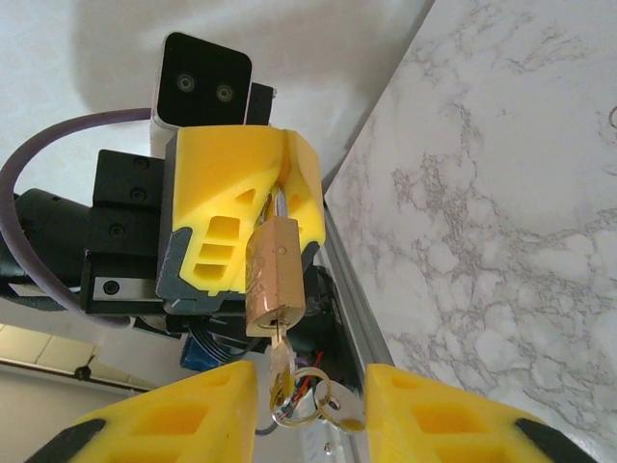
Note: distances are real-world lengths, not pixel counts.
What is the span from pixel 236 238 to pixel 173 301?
43mm

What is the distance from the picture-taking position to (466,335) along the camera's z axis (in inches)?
10.59

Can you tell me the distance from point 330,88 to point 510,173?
1.334 ft

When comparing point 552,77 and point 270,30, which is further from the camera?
point 270,30

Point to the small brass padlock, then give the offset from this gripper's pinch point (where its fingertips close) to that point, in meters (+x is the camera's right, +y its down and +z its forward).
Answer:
(275, 280), offset (-0.008, -0.026, -0.005)

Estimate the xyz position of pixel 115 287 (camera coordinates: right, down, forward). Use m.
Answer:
(-0.078, 0.022, 0.153)

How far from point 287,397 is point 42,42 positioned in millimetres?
645

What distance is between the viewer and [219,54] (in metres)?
0.176

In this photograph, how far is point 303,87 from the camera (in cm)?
61.4

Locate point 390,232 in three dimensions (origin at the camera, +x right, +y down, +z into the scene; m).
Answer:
(0.088, -0.002, 0.405)

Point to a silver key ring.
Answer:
(324, 410)

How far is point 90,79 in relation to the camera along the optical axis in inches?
22.03

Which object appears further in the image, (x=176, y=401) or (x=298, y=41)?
(x=298, y=41)

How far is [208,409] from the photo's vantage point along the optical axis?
0.068 meters

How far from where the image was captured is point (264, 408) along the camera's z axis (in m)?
0.534

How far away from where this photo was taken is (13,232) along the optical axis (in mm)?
156

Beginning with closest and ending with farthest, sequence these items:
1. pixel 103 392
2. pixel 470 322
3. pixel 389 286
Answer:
1. pixel 470 322
2. pixel 389 286
3. pixel 103 392

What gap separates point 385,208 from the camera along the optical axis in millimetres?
434

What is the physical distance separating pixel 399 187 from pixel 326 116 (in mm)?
277
